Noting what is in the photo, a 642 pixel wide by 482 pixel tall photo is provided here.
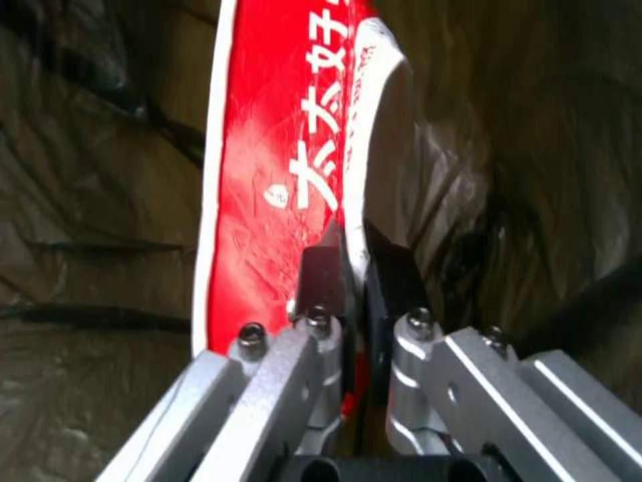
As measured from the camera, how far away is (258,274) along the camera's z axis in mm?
144

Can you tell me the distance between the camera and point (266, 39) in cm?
15.4

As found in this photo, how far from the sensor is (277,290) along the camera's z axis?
14.1 cm

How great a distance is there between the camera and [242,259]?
0.146m

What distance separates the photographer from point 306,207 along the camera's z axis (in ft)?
0.468

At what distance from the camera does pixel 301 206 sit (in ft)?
0.469

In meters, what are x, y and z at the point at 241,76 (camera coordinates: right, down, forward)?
(-0.039, -0.060, 0.155)

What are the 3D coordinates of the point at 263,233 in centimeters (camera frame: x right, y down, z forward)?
(-2.6, -0.3, 14.5)

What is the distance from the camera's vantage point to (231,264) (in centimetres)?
14.6

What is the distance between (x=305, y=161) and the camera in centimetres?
14.4
